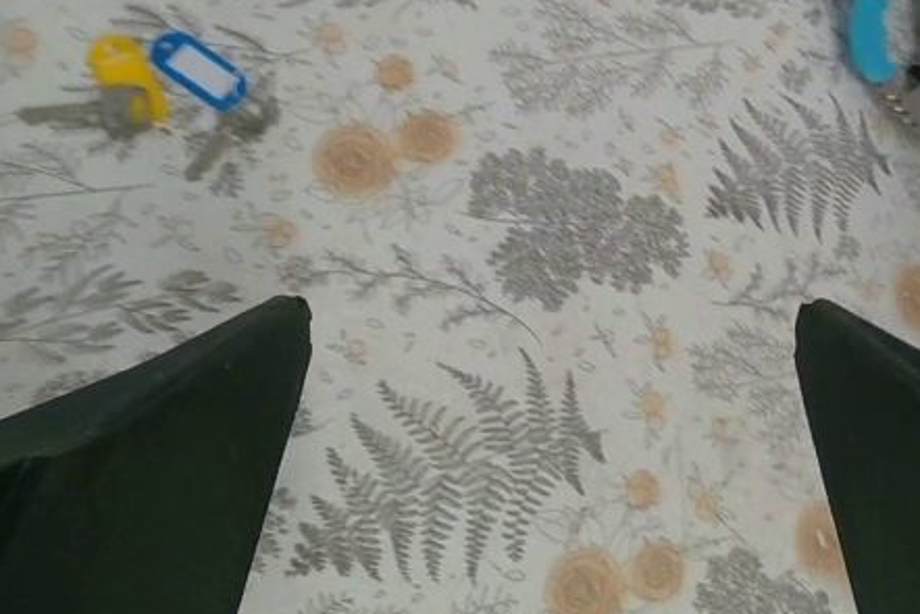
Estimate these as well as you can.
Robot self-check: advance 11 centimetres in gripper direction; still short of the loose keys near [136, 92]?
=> Yep
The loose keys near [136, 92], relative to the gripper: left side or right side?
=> left
